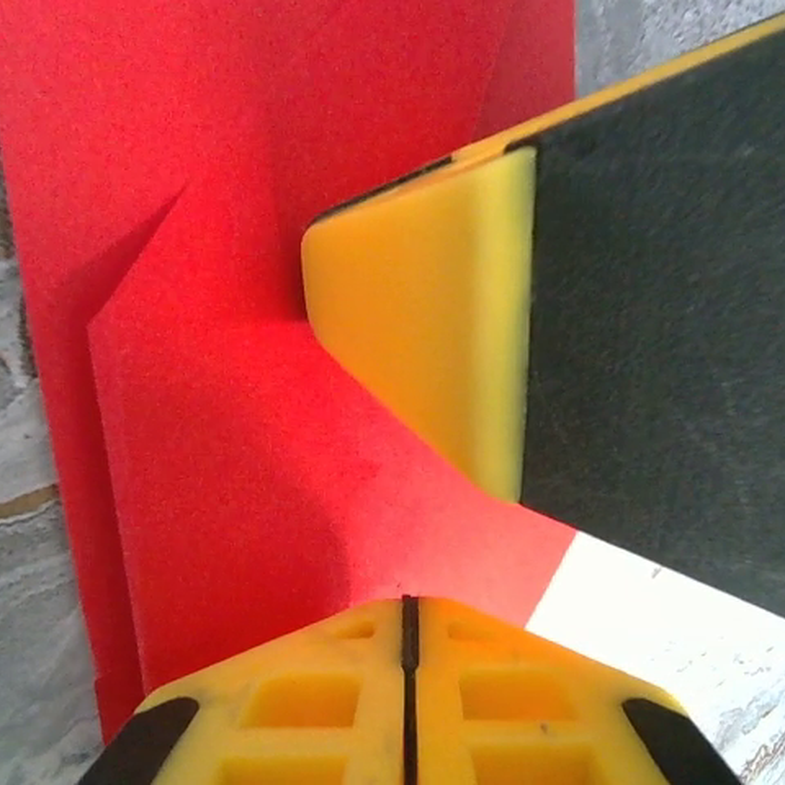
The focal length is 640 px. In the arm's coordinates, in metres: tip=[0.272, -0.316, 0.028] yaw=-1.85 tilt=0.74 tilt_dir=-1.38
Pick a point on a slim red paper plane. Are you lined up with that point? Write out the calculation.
Slim red paper plane: at (175, 134)
Where the gripper would land if it went straight down: (356, 602)
Error right in the image ≈ -0.027 m
Error up in the image ≈ 0.067 m
Image right, in the arm's axes = (cos(yaw), sin(yaw)) = (cos(-1.85), sin(-1.85)) = (-0.276, -0.961)
Image up, in the arm's axes = (-sin(yaw), cos(yaw)) = (0.961, -0.276)
Move = error right * image right + error up * image up = -0.027 * (-0.276, -0.961) + 0.067 * (0.961, -0.276) = (0.072, 0.007) m
Target = tip + move = (0.272, -0.316) + (0.072, 0.007) = (0.344, -0.309) m
Distance to move = sqrt(0.072^2 + 0.007^2) = 0.072 m
Lined up (within 0.02 m)? 0.072 >= 0.02, so no
